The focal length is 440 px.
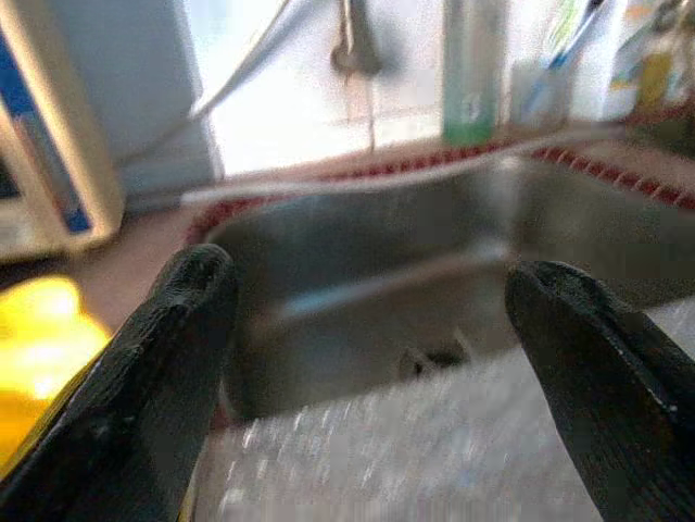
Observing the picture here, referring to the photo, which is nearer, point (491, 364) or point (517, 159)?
point (491, 364)

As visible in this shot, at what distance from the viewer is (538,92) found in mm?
533

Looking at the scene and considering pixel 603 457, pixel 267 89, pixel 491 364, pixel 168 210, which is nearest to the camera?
pixel 603 457

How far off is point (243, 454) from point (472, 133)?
47.9 cm

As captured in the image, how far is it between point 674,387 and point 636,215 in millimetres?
428

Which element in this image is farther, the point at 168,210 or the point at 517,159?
the point at 517,159

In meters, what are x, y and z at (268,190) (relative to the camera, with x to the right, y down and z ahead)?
(-0.087, -0.073, 0.463)

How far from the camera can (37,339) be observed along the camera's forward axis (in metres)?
0.190

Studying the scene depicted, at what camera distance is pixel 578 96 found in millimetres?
586

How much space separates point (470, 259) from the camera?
56.6 cm

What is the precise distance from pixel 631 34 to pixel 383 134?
12.87 inches

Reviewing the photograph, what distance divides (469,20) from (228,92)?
0.914 feet

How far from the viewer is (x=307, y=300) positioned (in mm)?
515

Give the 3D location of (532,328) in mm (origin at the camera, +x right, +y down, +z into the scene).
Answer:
(39, 15, 94)

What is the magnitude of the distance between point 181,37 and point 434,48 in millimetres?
296

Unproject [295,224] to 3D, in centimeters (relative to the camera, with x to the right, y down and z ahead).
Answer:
(-5.9, -3.9, 47.7)

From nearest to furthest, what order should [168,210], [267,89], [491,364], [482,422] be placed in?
[482,422] < [491,364] < [168,210] < [267,89]

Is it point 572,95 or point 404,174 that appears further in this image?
point 572,95

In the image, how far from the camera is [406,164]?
0.510 metres

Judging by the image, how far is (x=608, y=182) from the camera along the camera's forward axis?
1.437ft

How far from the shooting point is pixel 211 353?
0.083 m

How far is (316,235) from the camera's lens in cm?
49.1

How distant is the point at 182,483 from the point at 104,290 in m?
0.296
